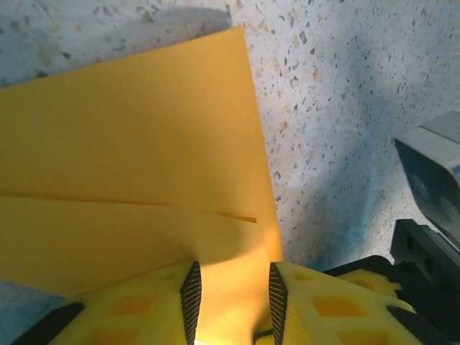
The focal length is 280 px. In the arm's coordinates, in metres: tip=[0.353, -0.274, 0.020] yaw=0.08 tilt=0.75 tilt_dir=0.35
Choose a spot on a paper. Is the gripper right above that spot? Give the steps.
Paper: at (129, 158)
Spot straight below the gripper: (220, 265)
Offset right in the picture: about -0.028 m
Offset up in the picture: about 0.043 m
Picture right, in the arm's axes = (cos(yaw), sin(yaw)) = (cos(0.08), sin(0.08)) = (0.997, 0.080)
Picture up, in the arm's axes = (-sin(yaw), cos(yaw)) = (-0.080, 0.997)
Move = offset right * picture right + offset up * picture up = -0.028 * (0.997, 0.080) + 0.043 * (-0.080, 0.997) = (-0.031, 0.041) m
New position = tip + move = (0.353, -0.274) + (-0.031, 0.041) = (0.322, -0.233) m
Distance to move = sqrt((-0.031)^2 + 0.041^2) = 0.051 m
Lined up (within 0.02 m)? 0.051 >= 0.02, so no
